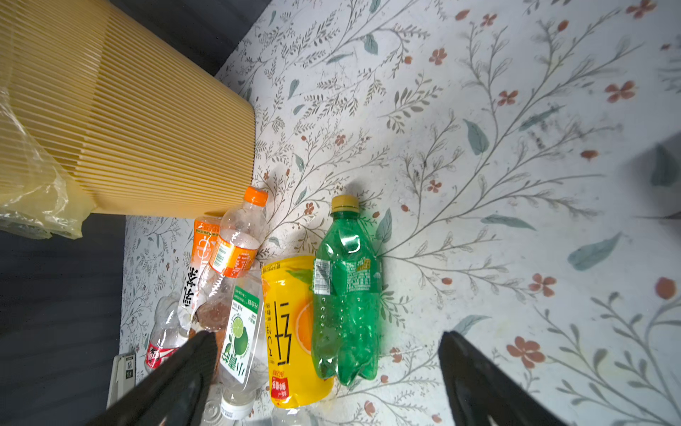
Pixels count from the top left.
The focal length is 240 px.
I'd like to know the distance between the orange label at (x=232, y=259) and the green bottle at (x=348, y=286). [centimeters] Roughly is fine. Around 17 centimeters.
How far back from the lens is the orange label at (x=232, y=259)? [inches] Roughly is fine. Around 12 inches.
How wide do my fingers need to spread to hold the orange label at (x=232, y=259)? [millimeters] Around 52 millimeters.
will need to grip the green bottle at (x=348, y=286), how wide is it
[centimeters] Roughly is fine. Around 6 centimeters.
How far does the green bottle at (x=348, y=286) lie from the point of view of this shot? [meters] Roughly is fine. Around 0.23 meters.
